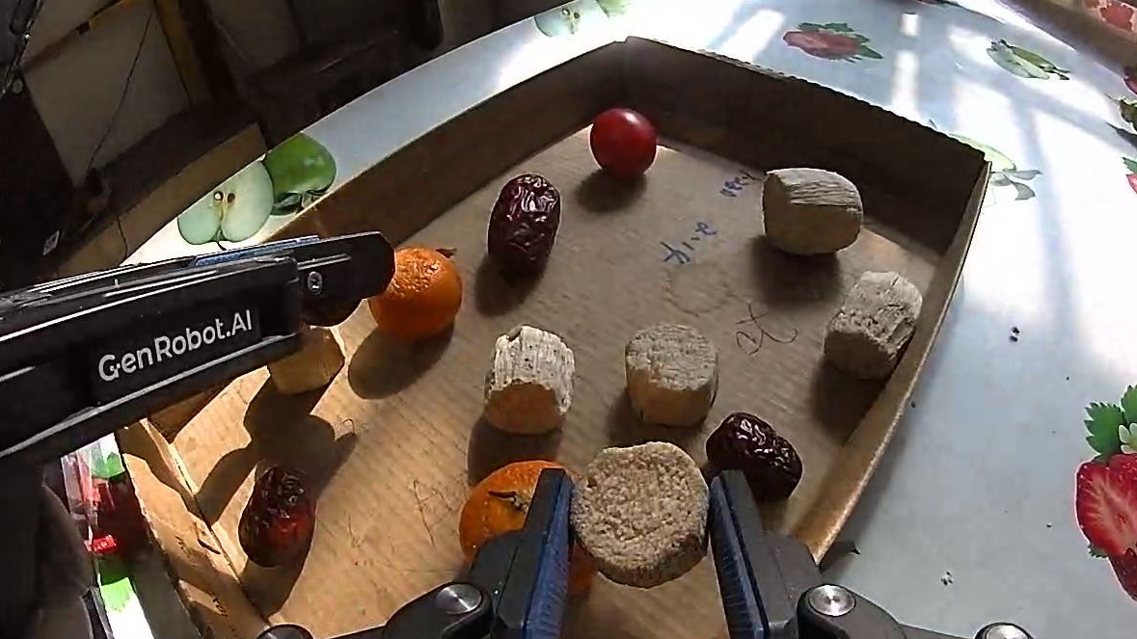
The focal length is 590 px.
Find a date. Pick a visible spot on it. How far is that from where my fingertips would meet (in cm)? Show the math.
Where the fingertips would meet: pixel (641, 495), depth: about 12.9 cm
Date: pixel (753, 453), depth: about 15.2 cm
Ahead = object depth - fingertip depth = 15.2 - 12.9 = 2.3 cm
Right of the fingertips: about 3.0 cm
Down from the fingertips: about -0.5 cm
Total distance = sqrt(ahead^2 + right^2 + down^2) = sqrt(2.3^2 + 3.0^2 + (-0.5)^2) = 3.8 cm
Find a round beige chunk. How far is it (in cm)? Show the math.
Location: (638, 515)
Opposite edges: (639, 444), (639, 588)
Size in pixels = 588 - 444 = 144 px
Real size: about 2.9 cm
Depth = focal length * real size / size in pixels = 590 * 2.9 / 144 = 11.9 cm
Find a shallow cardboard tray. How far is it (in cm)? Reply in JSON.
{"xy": [944, 285], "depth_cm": 17.6}
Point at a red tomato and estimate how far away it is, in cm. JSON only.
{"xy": [624, 143], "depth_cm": 24.4}
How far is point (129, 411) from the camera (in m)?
0.061
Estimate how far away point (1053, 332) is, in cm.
19.6
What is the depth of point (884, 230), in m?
0.235
